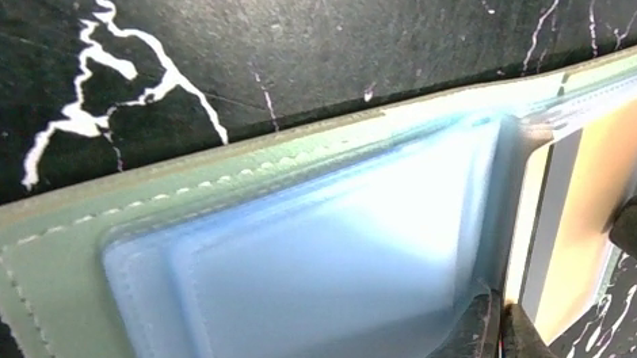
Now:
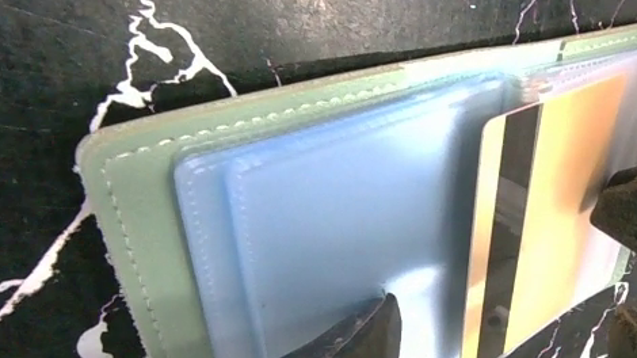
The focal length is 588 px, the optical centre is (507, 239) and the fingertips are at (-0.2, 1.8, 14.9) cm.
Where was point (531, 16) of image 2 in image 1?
[550, 23]
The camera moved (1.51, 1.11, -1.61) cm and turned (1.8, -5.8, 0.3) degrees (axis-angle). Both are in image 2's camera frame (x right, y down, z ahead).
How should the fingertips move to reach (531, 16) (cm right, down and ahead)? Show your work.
In image 1: (550, 23)
Lens distortion: small
Corrected for the turn = (550, 23) rotated by (-1.8, 5.8, -0.3) degrees = (609, 41)
Disparity in x = 609 - 531 = 78 px
Pixels from centre = 609 - 507 = 102 px
Depth = (focal length · move right - pixels from centre · move ahead) / disparity = (588 · 1.51 - 102 · (-1.61)) / 78 = (887.88 - (-164.22)) / 78 = 1052.1 / 78 = 13.5 cm
Right of the camera = (x - centre x) · depth / focal length = (531 - 507) · 13.5 / 588 = 0.6 cm
Down from the camera = (y - centre y) · depth / focal length = (16 - 239) · 13.5 / 588 = -5.1 cm
Offset = (right, down, depth) - fingertips = (0.6, -5.1, 13.5) - (-0.2, 1.8, 14.9) = (0.8, -6.9, -1.4) cm
Between the fingers? no
